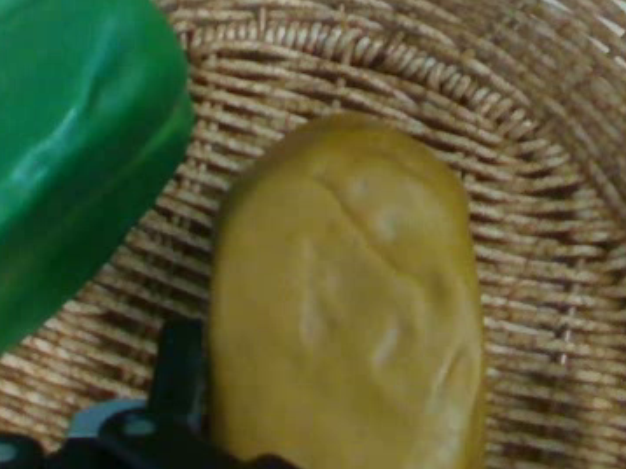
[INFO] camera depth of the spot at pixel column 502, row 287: 21.6 centimetres
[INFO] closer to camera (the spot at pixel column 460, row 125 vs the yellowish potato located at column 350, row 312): the yellowish potato located at column 350, row 312
